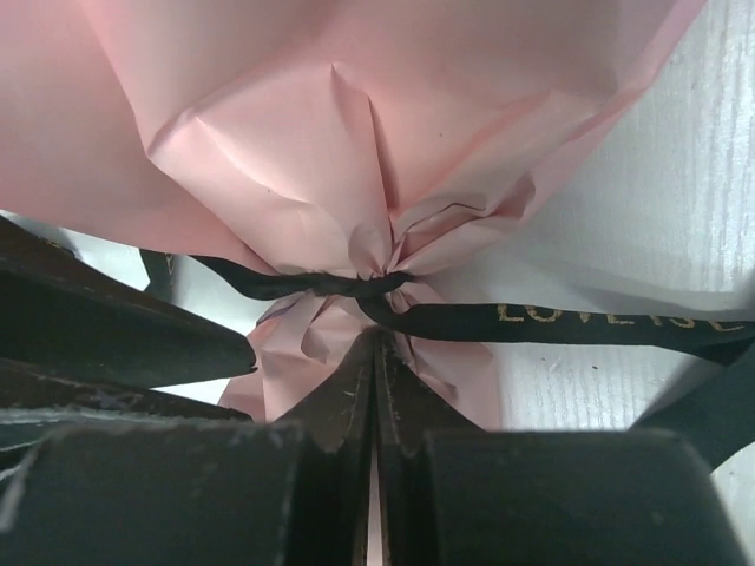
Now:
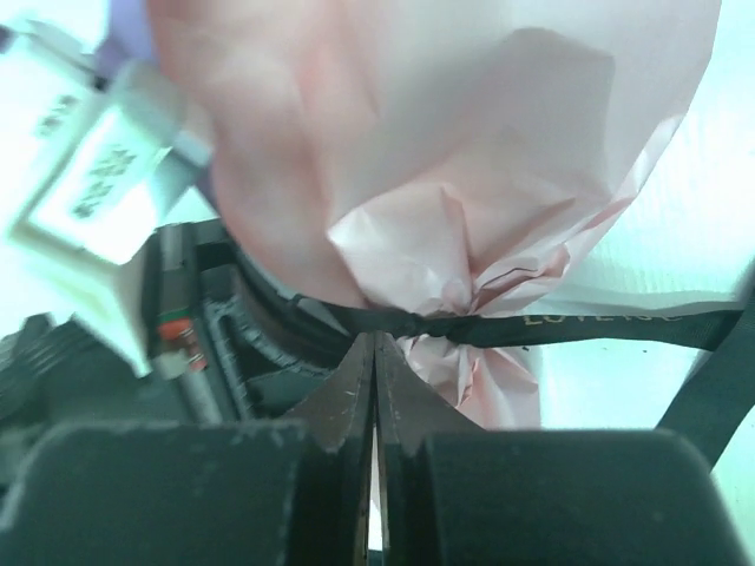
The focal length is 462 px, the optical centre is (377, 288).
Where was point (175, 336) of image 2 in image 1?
moved
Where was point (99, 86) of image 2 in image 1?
out of view
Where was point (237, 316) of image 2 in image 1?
moved
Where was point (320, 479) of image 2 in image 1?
on the gripper
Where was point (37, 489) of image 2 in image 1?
on the gripper
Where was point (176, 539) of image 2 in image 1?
on the gripper
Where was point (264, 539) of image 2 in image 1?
on the gripper
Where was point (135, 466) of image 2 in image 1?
on the gripper
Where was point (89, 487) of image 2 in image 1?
on the gripper
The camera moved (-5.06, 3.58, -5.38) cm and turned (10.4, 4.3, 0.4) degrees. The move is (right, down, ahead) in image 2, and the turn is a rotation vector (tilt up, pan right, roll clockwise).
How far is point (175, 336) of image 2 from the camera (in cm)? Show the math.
In image 1: it moved, so can't triangulate
Depth by eye ≈ 14.8 cm
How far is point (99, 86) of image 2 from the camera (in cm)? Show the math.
In image 1: out of view, so can't triangulate
Depth by eye ≈ 11.1 cm
